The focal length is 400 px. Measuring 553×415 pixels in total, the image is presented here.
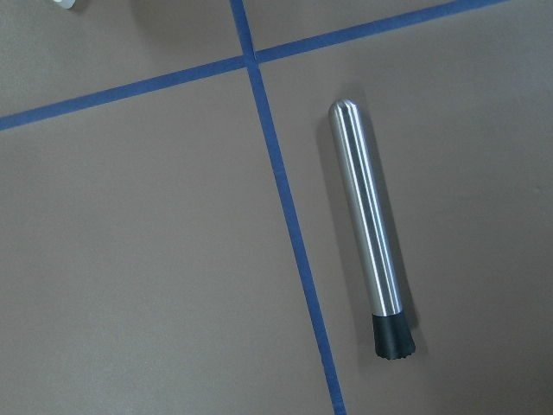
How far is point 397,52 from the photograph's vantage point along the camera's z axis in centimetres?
32.2

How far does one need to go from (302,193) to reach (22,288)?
0.246 meters

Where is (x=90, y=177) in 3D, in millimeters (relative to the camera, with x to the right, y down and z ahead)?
(-152, -26, 327)

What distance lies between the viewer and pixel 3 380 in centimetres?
34.1

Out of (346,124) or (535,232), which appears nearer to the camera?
(346,124)

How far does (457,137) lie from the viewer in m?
0.329

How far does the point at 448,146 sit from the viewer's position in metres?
0.330

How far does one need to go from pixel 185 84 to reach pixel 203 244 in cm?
13.0

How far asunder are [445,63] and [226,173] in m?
0.198

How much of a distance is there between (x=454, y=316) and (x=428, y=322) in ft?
0.075

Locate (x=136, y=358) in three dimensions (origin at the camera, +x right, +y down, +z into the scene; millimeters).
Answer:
(-120, 126, 341)

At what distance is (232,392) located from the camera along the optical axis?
0.346 metres

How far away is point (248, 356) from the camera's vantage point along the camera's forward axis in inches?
13.50

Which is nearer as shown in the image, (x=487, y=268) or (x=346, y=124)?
(x=346, y=124)

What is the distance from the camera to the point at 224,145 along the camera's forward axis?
1.072 feet

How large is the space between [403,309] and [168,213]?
0.678 ft

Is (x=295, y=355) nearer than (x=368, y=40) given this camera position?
No

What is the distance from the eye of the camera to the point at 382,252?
319 millimetres

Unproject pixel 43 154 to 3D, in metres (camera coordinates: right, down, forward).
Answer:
(-0.189, -0.045, 0.325)

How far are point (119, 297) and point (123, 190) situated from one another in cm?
9.0

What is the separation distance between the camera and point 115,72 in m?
0.320
